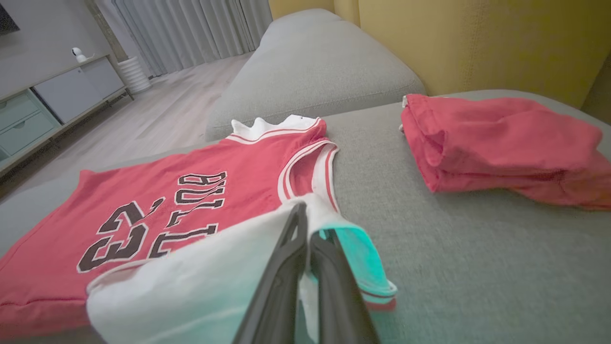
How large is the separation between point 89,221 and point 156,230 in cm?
11.8

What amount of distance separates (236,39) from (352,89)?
334.3 centimetres

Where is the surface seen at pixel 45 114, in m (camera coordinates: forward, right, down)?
(1.674, -1.974, -0.579)

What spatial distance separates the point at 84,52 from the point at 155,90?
719 millimetres

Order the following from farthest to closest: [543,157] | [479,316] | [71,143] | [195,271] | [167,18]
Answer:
[167,18], [71,143], [543,157], [479,316], [195,271]

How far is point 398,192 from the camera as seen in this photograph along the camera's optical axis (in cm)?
21.4

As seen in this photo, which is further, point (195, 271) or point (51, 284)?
point (51, 284)

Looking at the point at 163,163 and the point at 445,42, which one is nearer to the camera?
the point at 163,163

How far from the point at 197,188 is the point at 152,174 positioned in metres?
0.095

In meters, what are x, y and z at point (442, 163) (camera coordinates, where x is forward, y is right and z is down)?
(0.175, 0.103, -0.020)

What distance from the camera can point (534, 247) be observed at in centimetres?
15.7

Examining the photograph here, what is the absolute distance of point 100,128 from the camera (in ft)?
6.713

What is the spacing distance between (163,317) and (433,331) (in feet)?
0.476

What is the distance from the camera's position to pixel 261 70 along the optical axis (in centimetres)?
72.4

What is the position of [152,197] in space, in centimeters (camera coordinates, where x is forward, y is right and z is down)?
(27.7, -18.3, 0.8)

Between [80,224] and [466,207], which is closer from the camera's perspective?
[466,207]

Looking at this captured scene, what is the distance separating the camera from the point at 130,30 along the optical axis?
9.971 ft

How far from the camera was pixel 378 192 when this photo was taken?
21.9 cm

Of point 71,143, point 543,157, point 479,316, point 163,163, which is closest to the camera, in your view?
point 479,316

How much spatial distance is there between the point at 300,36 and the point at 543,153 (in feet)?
3.603

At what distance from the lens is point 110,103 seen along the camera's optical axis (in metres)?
2.667

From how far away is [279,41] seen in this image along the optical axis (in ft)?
3.484

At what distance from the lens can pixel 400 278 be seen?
16.0cm
